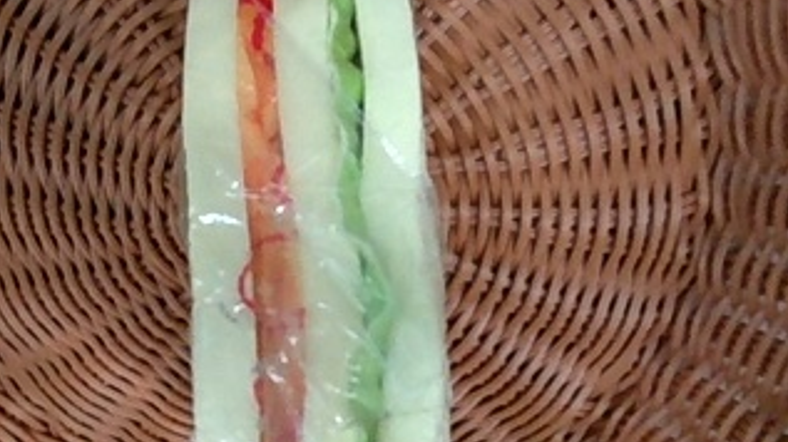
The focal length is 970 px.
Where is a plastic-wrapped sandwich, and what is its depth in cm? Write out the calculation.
Pixel: (314, 219)
Endpoints: (191, 301), (440, 294)
Span in the image = √((440 - 191)² + (301 - 294)²) = 249 px
Physical span ≈ 4.9 cm
Distance from the camera = focal length · physical span / span in the image = 970 · 4.9 / 249 = 19.1 cm
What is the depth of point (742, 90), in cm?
22.7
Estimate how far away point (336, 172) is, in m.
0.194
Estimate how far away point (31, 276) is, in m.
0.279
